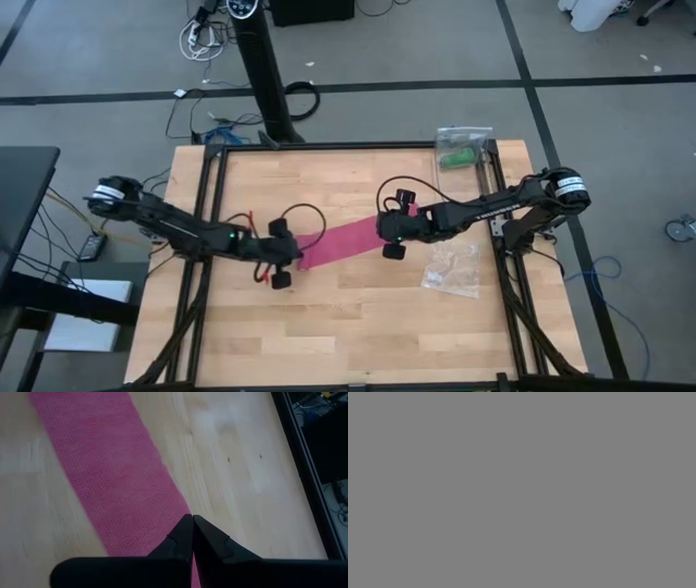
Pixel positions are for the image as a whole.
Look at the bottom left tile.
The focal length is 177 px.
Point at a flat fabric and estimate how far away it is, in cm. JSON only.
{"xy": [109, 473], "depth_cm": 18.9}
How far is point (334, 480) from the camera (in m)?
1.615
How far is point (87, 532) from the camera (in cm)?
16.8
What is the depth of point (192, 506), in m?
0.221
